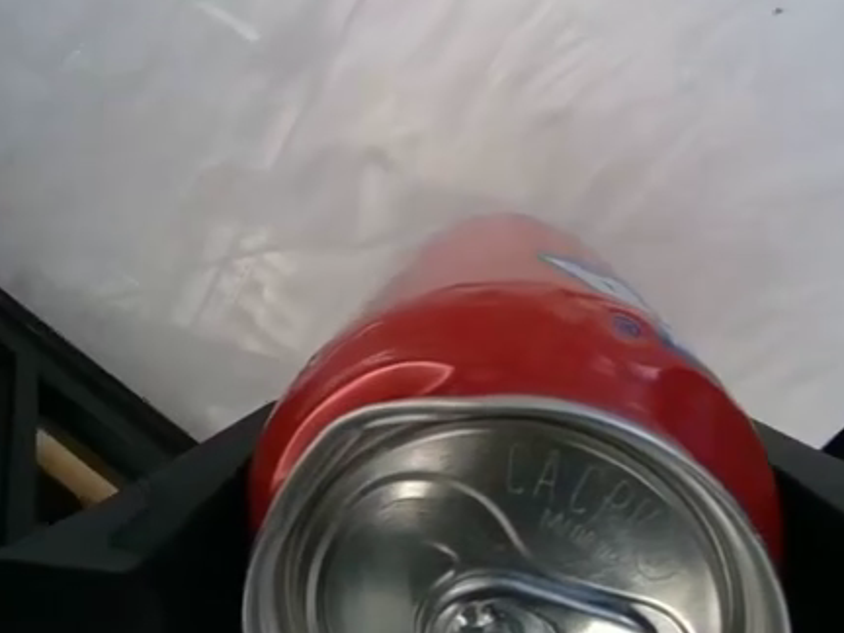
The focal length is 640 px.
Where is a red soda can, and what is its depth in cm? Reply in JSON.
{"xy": [516, 503], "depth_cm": 6.6}
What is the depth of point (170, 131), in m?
0.204
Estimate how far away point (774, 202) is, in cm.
16.6
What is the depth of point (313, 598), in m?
0.071
